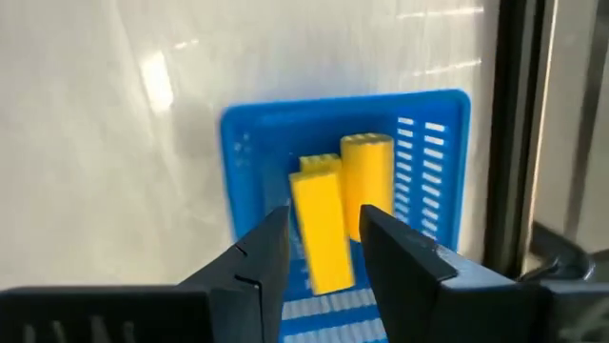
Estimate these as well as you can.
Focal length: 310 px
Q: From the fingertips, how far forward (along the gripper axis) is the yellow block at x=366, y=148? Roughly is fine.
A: Approximately 6 cm
